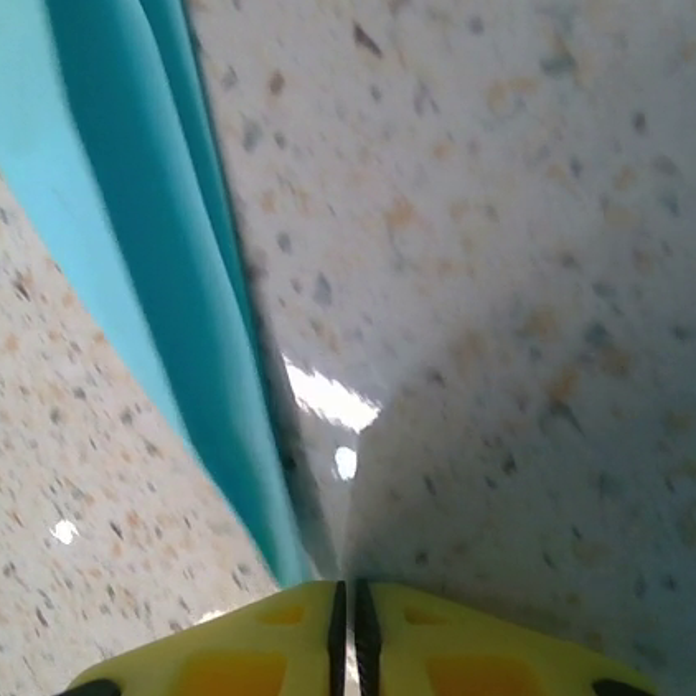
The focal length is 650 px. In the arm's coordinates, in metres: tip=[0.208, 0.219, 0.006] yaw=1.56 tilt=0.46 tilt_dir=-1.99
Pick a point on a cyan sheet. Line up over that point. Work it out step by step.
Cyan sheet: at (68, 68)
Where the gripper would land: (357, 607)
Gap right in the picture ≈ -0.040 m
Gap up in the picture ≈ 0.075 m
Picture right, in the arm's axes = (cos(yaw), sin(yaw)) = (cos(1.56), sin(1.56)) = (0.011, 1.000)
Picture up, in the arm's axes = (-sin(yaw), cos(yaw)) = (-1.000, 0.011)
Move = gap right * picture right + gap up * picture up = -0.040 * (0.011, 1.000) + 0.075 * (-1.000, 0.011) = (-0.075, -0.039) m
Goal = tip + move = (0.208, 0.219) + (-0.075, -0.039) = (0.133, 0.180) m
Length of the move = sqrt((-0.075)^2 + (-0.039)^2) = 0.085 m
Already lined up (within 0.02 m)? 0.085 >= 0.02, so no
